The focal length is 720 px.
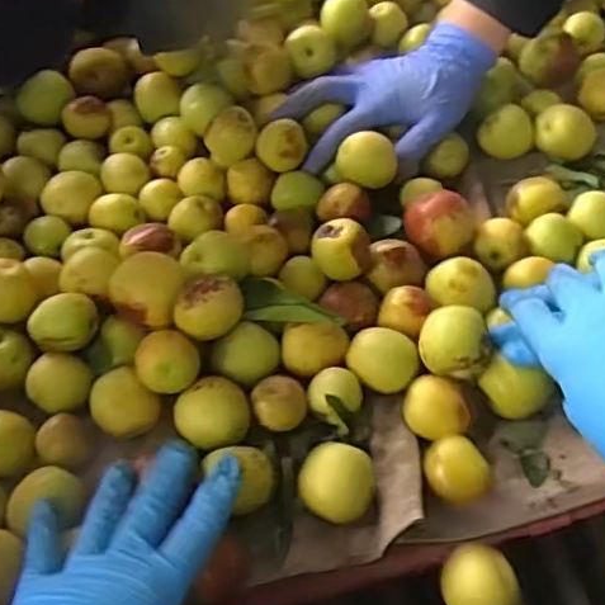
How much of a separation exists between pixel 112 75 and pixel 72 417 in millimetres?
283

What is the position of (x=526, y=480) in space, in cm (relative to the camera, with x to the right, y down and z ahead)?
(11.7, 9.3, 37.4)

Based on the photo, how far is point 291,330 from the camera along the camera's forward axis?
415 millimetres

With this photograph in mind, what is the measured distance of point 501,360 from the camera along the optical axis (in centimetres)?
39.2

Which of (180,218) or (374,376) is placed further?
(180,218)

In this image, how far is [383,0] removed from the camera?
578mm

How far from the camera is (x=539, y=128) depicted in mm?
530

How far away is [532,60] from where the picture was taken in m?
0.585

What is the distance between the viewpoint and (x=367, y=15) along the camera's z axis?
0.564 meters

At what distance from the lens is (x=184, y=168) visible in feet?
1.689

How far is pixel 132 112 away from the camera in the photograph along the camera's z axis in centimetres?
56.3

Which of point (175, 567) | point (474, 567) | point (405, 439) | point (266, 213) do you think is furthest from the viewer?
point (266, 213)

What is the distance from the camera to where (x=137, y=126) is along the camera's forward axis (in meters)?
0.559

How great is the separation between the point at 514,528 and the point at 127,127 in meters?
0.385

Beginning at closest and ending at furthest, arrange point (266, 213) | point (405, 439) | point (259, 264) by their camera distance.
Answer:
point (405, 439) → point (259, 264) → point (266, 213)

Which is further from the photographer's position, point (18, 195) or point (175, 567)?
point (18, 195)

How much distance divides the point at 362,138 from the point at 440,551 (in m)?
0.266

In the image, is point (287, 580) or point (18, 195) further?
point (18, 195)

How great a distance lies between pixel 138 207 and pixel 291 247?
0.115m

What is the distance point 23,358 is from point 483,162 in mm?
351

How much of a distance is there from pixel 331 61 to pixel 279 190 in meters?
0.118

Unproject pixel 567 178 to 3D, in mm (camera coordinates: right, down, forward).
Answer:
(192, -90, 524)

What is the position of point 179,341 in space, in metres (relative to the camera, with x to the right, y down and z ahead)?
(-0.067, 0.021, 0.390)
